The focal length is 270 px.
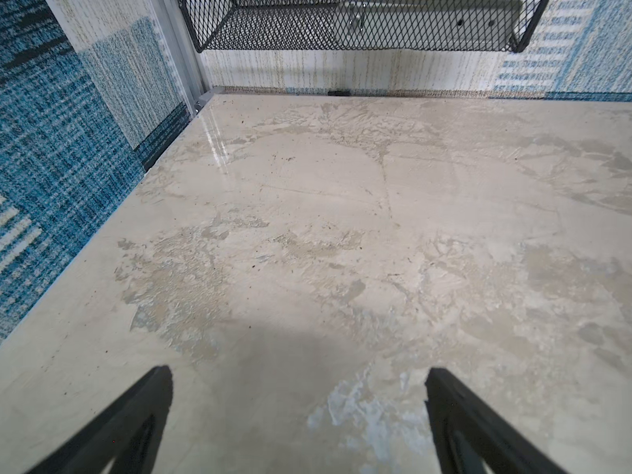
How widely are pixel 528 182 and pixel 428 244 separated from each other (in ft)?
0.388

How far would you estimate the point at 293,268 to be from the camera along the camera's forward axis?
201 millimetres

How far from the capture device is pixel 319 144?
296 millimetres

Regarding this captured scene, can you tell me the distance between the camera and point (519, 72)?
0.341 m

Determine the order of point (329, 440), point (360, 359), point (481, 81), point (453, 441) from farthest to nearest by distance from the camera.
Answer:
1. point (481, 81)
2. point (360, 359)
3. point (329, 440)
4. point (453, 441)

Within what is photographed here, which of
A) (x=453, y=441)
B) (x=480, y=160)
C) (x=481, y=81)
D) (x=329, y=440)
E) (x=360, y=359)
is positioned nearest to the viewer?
(x=453, y=441)

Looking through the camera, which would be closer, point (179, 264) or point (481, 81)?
point (179, 264)

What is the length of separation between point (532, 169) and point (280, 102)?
29.5cm

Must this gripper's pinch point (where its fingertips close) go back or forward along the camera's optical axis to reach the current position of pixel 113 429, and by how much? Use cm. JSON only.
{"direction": "back", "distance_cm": 3.2}

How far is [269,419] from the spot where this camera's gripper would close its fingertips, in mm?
68

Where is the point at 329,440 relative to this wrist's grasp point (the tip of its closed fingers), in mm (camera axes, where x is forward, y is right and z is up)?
(42, 12, -49)

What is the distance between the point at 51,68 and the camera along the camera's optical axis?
23.4 centimetres

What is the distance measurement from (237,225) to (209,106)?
0.235 meters

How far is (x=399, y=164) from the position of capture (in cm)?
26.7

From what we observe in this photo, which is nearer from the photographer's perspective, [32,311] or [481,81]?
[32,311]

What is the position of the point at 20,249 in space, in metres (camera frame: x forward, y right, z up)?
(0.229, -0.272, -0.011)

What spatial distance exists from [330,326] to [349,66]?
0.337 m

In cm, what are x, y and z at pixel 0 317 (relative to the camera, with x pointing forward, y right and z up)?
(20.5, -26.0, -6.2)

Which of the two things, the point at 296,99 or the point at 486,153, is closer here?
the point at 486,153

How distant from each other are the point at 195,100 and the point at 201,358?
392 millimetres

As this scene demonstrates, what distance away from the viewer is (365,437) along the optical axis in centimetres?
13.9

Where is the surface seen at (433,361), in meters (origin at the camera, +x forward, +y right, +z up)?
(0.159, 0.067, -0.067)

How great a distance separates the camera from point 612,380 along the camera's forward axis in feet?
0.494

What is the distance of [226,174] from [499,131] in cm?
29.3

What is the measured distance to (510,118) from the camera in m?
0.306

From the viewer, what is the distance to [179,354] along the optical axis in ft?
0.544

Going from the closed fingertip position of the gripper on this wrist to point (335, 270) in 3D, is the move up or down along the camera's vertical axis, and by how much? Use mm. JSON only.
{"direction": "up", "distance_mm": 25}
